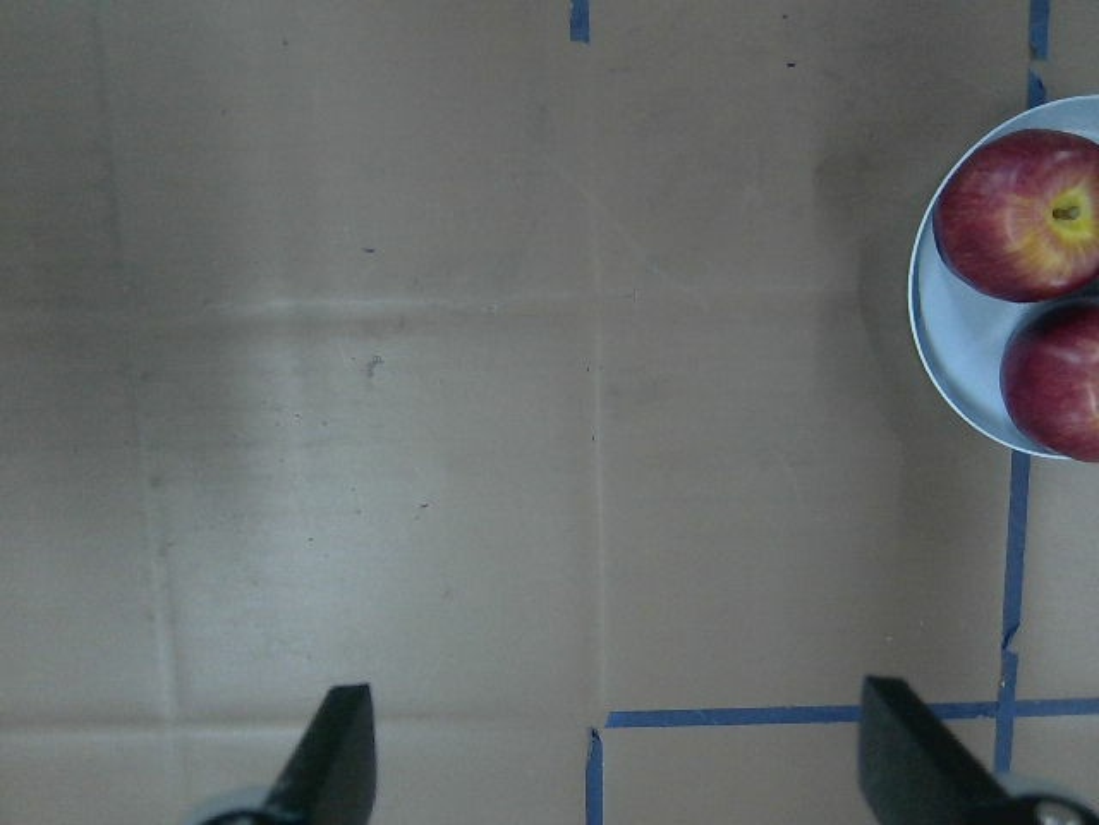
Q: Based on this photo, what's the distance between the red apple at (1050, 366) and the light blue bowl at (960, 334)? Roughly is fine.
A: A string stretched from the red apple at (1050, 366) to the light blue bowl at (960, 334) would measure 5 cm.
